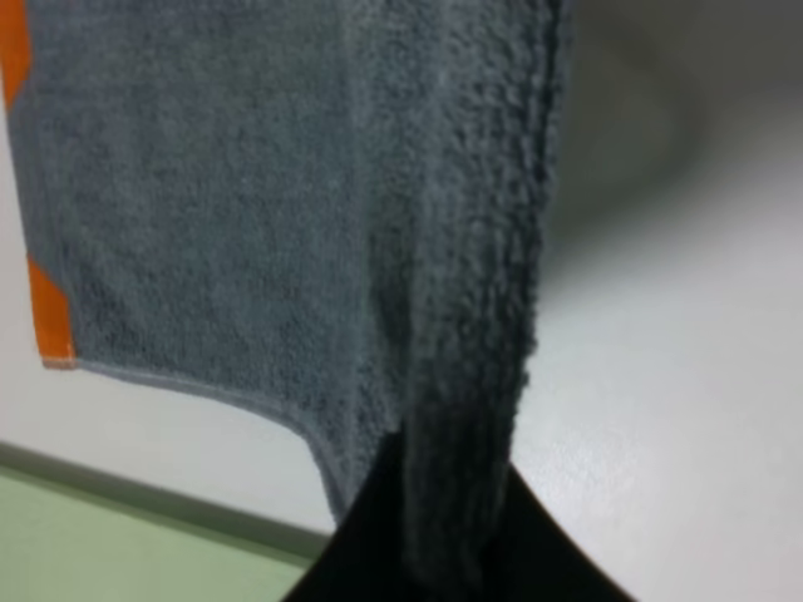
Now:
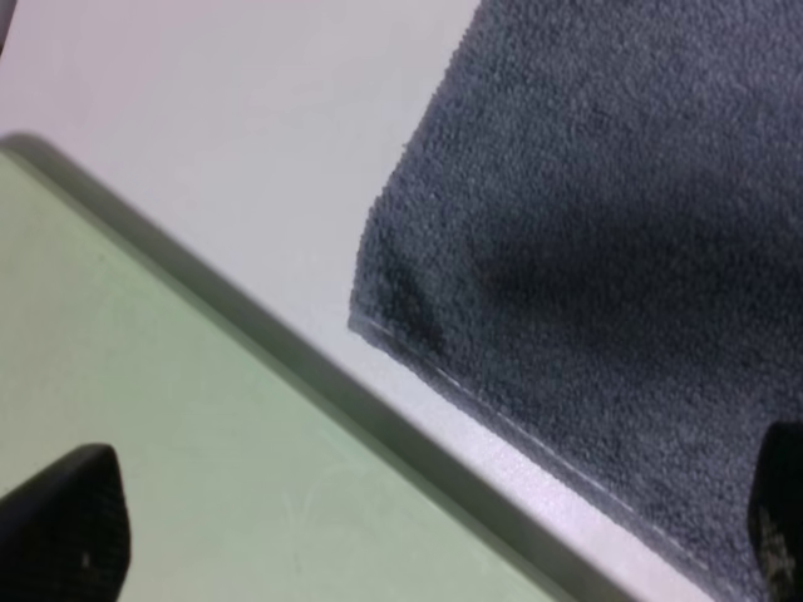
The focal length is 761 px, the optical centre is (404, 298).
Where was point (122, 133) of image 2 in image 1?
out of view
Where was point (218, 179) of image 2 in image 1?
out of view
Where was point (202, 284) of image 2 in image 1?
out of view
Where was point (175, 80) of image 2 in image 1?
out of view
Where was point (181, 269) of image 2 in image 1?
out of view
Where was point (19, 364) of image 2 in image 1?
out of view
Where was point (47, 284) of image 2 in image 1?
out of view
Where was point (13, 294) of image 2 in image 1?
out of view
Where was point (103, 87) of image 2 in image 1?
out of view
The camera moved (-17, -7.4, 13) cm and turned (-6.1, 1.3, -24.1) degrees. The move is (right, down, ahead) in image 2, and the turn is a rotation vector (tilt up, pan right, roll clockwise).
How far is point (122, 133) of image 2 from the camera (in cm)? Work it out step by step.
In image 1: out of view, so can't triangulate
Estimated depth ≈ 26.6 cm
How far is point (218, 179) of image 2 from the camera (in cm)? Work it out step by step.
In image 1: out of view, so can't triangulate
Estimated depth ≈ 25.1 cm
